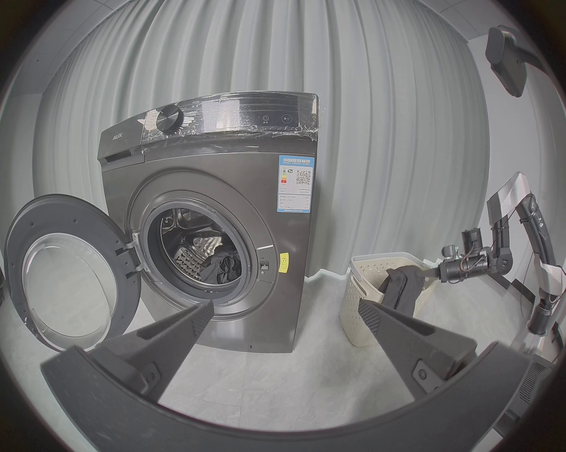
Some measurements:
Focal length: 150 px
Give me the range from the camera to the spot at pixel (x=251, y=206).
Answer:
30.7 centimeters
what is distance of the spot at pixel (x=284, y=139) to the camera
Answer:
25.6 centimeters
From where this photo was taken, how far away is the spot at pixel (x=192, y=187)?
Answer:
29.6 centimeters
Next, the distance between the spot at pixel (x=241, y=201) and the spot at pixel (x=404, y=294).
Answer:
55.6 centimeters
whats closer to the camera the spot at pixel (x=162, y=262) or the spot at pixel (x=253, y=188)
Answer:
the spot at pixel (x=253, y=188)
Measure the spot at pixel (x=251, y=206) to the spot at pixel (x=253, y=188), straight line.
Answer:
3.9 centimeters
